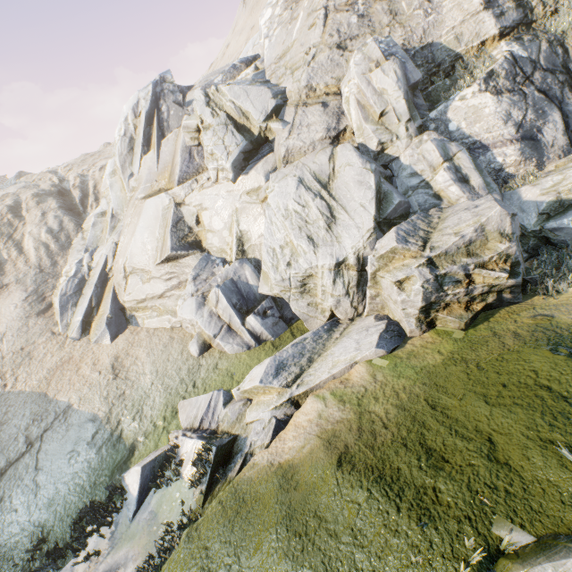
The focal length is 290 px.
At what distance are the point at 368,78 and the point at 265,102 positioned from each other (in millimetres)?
4917

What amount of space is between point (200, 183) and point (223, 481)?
12823 mm

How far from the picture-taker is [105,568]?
253 inches

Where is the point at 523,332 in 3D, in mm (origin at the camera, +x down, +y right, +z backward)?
(986, 4985, -6008)

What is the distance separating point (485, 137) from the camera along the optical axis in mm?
9344

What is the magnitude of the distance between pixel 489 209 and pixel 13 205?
1411 inches

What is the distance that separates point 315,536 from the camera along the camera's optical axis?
4449 millimetres

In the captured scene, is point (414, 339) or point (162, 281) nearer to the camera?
point (414, 339)

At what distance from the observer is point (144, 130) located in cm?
1783

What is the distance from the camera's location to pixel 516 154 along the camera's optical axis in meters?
8.83

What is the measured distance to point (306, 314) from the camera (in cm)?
991

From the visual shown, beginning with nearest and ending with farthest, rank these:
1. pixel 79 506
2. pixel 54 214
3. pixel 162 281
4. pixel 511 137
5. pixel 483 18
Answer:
pixel 79 506
pixel 511 137
pixel 483 18
pixel 162 281
pixel 54 214

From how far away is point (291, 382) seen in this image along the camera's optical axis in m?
7.95

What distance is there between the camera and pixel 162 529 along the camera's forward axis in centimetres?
664

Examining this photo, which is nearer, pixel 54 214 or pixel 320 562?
pixel 320 562

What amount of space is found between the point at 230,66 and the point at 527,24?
1422 centimetres

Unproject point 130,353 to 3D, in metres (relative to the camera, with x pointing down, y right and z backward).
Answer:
(3.05, -7.05, -12.93)

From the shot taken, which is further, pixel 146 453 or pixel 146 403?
pixel 146 403

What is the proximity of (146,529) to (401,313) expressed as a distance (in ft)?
26.6

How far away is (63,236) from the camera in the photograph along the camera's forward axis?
72.0ft

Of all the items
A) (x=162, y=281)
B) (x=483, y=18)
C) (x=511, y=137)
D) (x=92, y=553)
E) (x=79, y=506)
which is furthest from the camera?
(x=162, y=281)

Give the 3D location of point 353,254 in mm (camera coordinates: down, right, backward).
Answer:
(-955, 2031, -8609)

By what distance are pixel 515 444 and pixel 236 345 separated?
8306mm
